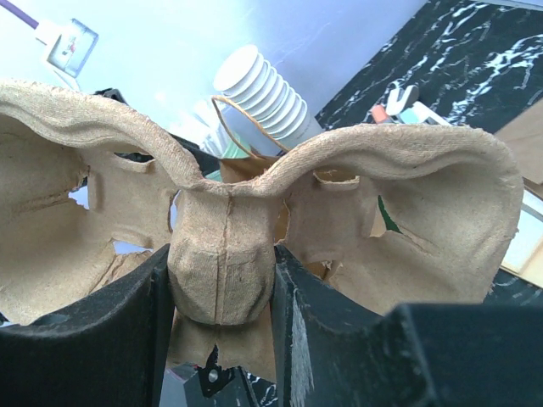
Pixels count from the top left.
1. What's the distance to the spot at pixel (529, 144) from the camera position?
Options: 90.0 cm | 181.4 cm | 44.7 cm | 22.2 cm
44.7 cm
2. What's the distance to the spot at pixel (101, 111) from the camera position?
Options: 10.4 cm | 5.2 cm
10.4 cm
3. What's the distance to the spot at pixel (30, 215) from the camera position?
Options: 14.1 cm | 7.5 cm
14.1 cm
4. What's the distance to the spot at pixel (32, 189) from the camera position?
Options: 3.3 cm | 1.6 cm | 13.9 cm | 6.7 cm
13.9 cm
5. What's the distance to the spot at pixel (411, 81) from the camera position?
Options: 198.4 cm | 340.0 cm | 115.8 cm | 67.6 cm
67.6 cm
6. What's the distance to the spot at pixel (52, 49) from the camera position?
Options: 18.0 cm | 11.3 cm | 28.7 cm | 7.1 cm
28.7 cm
